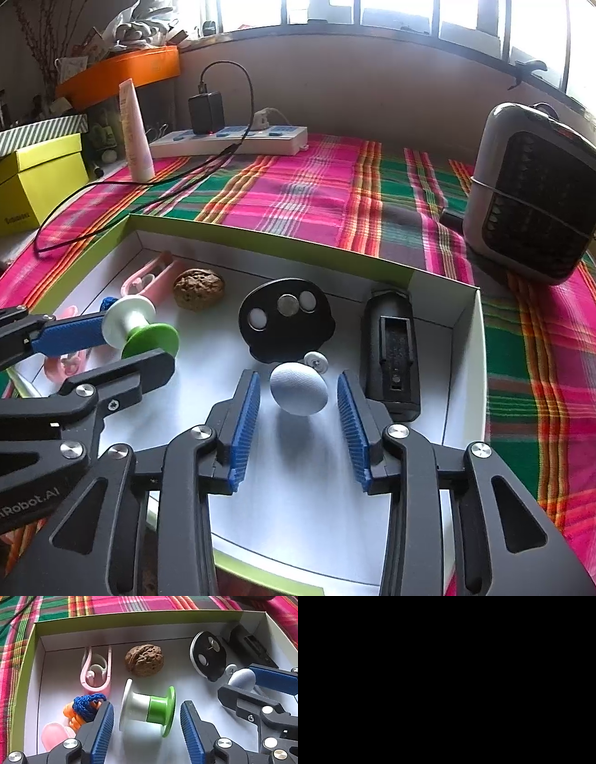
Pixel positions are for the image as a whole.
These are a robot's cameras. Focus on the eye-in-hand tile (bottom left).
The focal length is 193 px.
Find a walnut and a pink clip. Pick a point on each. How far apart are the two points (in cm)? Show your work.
Walnut: pixel (144, 660), depth ≈ 13.8 cm
Pink clip: pixel (97, 670), depth ≈ 13.9 cm
Difference in the image plane ≈ 3.6 cm
Depth difference = 13.9 - 13.8 = 0.1 cm
Distance = √(difference in the image plane² + depth difference²) = √(3.6² + 0.1²) = 3.6 cm
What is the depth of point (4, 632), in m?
0.174
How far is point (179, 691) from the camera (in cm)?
15.0
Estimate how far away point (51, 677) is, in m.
0.145
